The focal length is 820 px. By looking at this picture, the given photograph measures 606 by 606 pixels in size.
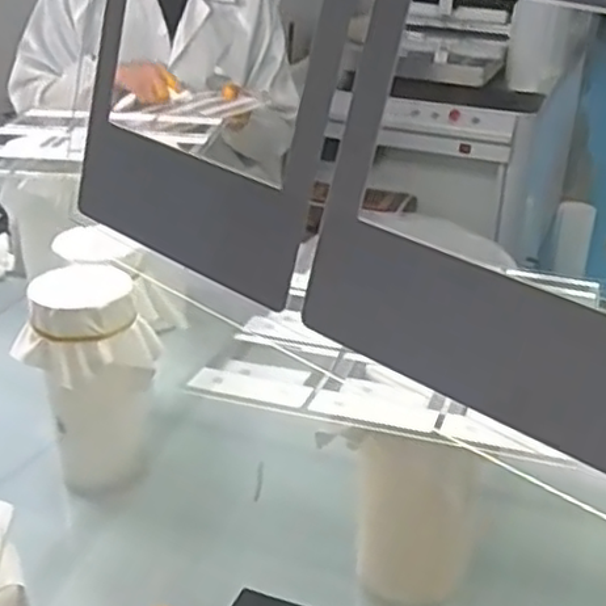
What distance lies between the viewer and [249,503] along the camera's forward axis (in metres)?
0.844

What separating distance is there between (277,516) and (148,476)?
157mm

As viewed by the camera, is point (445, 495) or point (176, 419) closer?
point (445, 495)

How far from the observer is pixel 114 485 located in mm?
895

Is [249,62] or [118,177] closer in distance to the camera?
[118,177]

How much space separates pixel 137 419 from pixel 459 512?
0.413 meters

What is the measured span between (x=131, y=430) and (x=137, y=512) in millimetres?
87

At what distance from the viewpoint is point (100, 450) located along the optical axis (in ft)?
2.846

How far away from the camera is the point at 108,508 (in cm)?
89.0

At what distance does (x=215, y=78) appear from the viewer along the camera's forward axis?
1.629m

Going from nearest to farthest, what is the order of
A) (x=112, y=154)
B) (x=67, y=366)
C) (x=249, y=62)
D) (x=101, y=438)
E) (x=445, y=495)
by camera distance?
(x=112, y=154), (x=445, y=495), (x=67, y=366), (x=101, y=438), (x=249, y=62)

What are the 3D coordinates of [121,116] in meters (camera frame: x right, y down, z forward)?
(-0.326, -0.337, 1.518)

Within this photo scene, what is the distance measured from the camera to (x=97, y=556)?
0.872 m

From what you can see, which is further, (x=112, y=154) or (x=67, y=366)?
(x=67, y=366)

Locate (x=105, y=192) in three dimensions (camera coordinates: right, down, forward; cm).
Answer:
(-5.8, -3.3, 24.9)

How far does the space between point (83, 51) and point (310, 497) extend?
1205 mm

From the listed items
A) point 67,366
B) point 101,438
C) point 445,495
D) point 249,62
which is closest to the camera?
point 445,495

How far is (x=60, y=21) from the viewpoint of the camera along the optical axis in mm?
1661

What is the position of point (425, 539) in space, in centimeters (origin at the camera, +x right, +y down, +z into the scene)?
(9.3, 18.1, 61.5)

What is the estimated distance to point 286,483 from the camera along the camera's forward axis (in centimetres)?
83.4

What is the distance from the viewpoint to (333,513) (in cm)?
79.7

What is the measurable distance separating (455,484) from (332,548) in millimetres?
232

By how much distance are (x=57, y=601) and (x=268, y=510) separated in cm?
23.7
